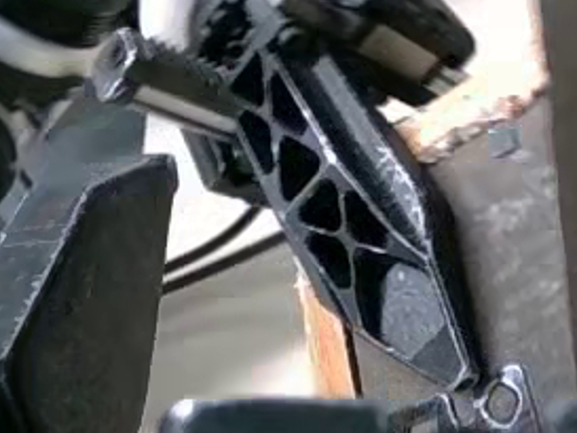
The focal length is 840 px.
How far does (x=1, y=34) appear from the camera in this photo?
0.898ft

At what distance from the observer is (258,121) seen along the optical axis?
157 mm

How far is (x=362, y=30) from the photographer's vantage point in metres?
0.15

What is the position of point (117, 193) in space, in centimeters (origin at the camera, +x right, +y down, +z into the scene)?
(-1.7, -0.2, 8.7)

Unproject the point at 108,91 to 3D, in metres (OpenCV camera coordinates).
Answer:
(-0.031, -0.022, 0.151)

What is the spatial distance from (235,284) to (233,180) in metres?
0.21

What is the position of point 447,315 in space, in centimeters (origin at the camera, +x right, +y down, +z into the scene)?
(2.3, 1.4, 12.1)

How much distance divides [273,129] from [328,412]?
0.10 m

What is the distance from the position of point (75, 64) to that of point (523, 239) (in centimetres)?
20.6

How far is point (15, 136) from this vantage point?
0.29 m

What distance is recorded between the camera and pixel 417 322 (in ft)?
0.41

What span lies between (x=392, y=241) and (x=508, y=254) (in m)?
0.02

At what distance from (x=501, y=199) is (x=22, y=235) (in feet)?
0.24

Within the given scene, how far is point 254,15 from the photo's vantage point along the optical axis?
15.2 cm

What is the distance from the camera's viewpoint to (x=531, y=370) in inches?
4.51

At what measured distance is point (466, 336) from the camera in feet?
0.40

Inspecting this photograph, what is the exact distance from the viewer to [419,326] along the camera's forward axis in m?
0.12
